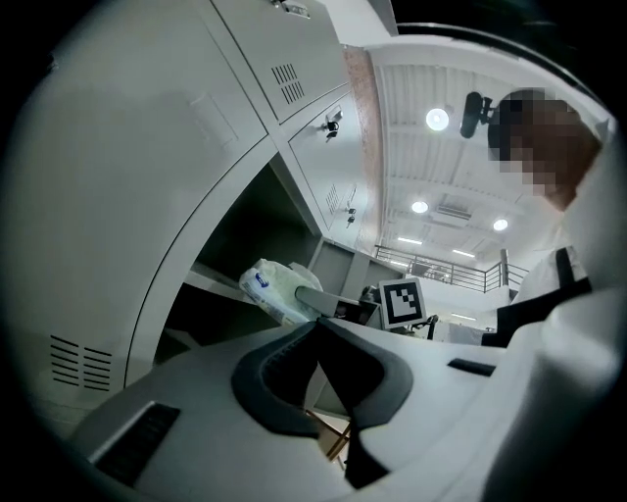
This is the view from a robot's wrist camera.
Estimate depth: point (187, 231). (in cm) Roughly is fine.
12 centimeters
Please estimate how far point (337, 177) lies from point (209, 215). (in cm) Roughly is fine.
36 centimeters
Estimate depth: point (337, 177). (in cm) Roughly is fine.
41 centimeters
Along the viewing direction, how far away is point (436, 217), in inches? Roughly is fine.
161 inches
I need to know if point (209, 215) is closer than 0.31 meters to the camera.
yes
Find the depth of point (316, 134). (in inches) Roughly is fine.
11 inches
